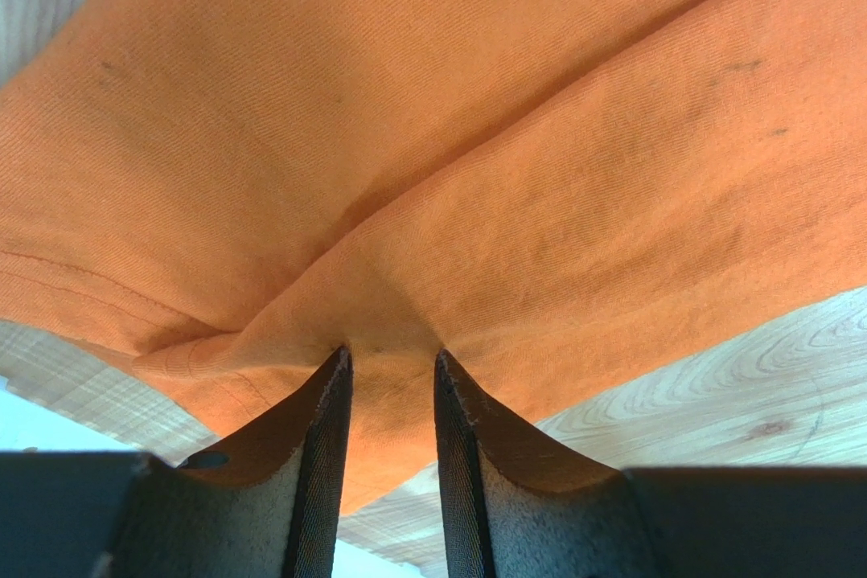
> Please tell me the depth of the orange cloth at (546, 186) as seen from the camera.
Approximately 12 centimetres.
> Which way is the orange cloth at (546, 186), left or right of the gripper jaws?
Right.
